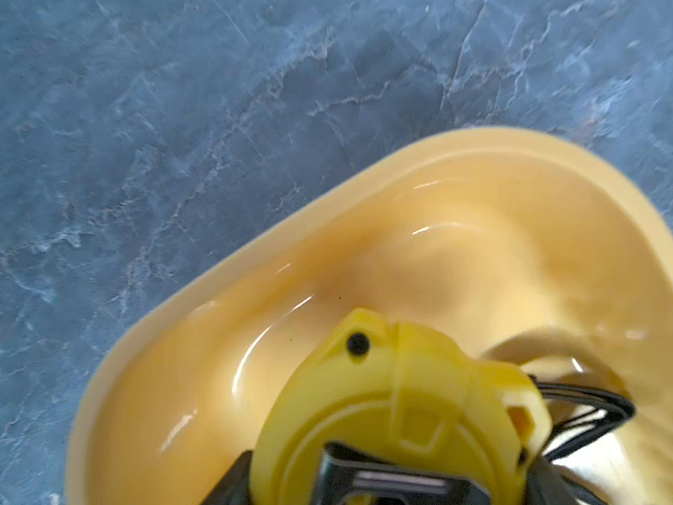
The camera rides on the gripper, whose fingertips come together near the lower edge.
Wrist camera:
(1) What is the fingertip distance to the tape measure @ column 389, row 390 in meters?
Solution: 0.036
